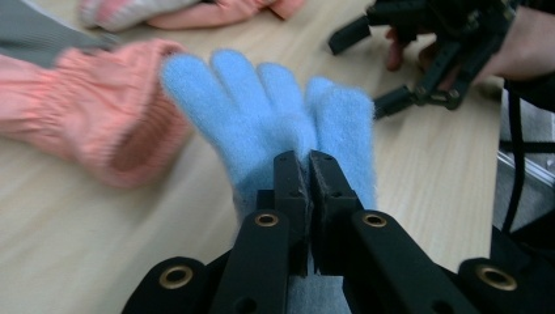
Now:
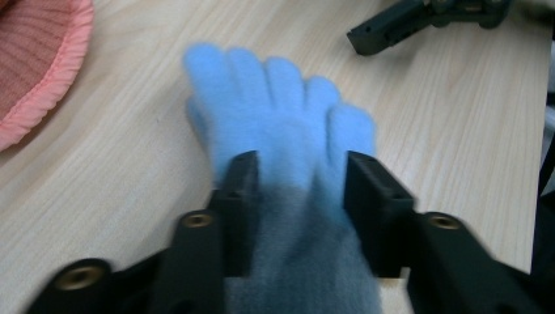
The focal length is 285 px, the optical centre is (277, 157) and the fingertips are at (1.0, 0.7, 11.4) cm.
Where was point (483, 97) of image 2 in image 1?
[452, 153]
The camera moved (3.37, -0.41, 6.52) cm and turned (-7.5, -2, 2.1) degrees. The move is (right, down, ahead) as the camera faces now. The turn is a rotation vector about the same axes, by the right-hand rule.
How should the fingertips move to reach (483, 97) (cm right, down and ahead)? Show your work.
In image 1: (452, 153)
Lens distortion: small
Corrected for the turn = (452, 153) rotated by (7.5, 2, -2.1) degrees = (467, 108)
Parallax in x = 467 − 483 = -16 px
Pixels from centre = 467 − 277 = 190 px
Depth = (focal length × move right − pixels from centre × move ahead) / parallax = (285 × 3.37 − 190 × 6.52) / (-16) = (960.45 − 1238.8) / (-16) = -278.35 / (-16) = 17.4 cm
Right of the camera ≈ 12.7 cm
Down from the camera ≈ -3.7 cm
Offset = (right, down, depth) − fingertips = (12.7, -3.7, 17.4) − (1.0, 0.7, 11.4) = (11.7, -4.4, 6.0) cm
Would the fingertips close on that exact spot? no
